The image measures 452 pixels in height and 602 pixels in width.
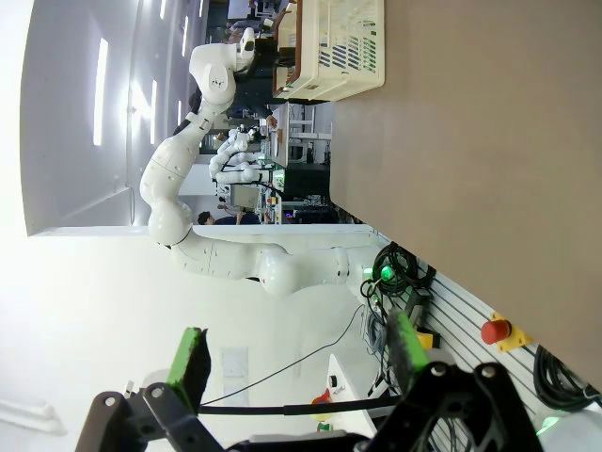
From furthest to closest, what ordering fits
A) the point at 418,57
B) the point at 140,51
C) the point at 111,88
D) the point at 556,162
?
the point at 140,51
the point at 111,88
the point at 418,57
the point at 556,162

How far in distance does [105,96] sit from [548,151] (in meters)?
3.603

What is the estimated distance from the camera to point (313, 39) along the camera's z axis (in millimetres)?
650

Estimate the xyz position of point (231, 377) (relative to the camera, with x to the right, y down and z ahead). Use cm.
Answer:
(-44.3, 93.8, 202.6)

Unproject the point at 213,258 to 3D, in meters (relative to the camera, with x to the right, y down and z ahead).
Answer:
(-0.250, 0.077, 0.948)

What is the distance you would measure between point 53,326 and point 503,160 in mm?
2445

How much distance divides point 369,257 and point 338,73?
544 mm

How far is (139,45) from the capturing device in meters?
3.511

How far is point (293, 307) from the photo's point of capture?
77.39 inches

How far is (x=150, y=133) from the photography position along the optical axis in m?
4.291

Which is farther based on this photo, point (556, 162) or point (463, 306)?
point (463, 306)

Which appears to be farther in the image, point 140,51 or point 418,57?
point 140,51

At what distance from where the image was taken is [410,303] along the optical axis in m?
0.817

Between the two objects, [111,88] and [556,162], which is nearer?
[556,162]

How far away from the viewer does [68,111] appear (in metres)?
2.145

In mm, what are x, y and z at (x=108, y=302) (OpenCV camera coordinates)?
(-1144, 425, 1776)

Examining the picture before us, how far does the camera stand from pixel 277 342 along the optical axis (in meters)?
2.025

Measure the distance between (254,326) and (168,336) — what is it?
0.530 metres

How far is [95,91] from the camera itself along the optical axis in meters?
2.578

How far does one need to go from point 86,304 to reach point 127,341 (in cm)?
34.5

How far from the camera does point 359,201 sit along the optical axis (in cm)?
89.4

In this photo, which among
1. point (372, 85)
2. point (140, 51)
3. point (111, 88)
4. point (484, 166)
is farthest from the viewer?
point (140, 51)

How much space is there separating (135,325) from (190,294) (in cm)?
42.2
